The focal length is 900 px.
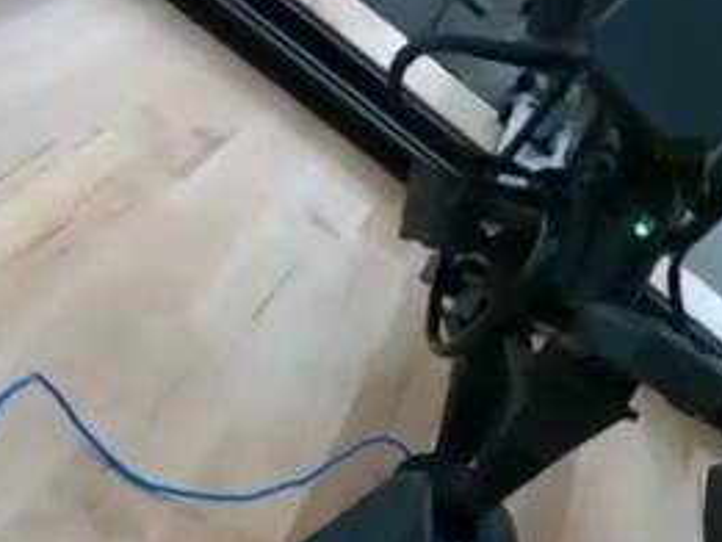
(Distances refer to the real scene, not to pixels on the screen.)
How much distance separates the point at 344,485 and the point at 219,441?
0.059m

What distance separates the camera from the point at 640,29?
11.71 inches

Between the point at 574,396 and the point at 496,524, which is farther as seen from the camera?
the point at 496,524

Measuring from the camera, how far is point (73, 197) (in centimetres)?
42.8

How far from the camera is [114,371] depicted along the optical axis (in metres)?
0.376

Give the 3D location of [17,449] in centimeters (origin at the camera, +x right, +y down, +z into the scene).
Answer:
(-12.1, 6.4, 33.2)

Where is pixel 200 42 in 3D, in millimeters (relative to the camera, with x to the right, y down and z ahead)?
(-93, -135, 567)

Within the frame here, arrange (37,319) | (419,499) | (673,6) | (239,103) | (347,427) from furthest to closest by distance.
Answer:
(239,103), (347,427), (37,319), (673,6), (419,499)

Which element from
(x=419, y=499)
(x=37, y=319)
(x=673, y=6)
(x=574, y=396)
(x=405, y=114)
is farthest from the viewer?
(x=405, y=114)

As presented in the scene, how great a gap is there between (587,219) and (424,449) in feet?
0.529

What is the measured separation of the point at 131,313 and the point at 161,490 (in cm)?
8.5

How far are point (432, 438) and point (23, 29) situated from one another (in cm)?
29.3

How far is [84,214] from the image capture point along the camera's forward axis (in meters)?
0.425

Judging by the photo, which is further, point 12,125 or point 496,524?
point 12,125

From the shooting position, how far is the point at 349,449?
0.413 m

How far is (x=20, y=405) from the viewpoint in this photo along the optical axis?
1.129 ft

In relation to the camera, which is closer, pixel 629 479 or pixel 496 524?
pixel 496 524

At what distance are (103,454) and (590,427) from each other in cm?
18.8

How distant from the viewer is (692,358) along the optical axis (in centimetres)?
29.9

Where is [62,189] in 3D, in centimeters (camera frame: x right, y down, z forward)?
(-13.2, -3.5, 42.8)

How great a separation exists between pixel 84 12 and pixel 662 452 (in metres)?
0.427

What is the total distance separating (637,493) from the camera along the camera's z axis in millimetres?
505

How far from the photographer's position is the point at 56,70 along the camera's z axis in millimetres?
480
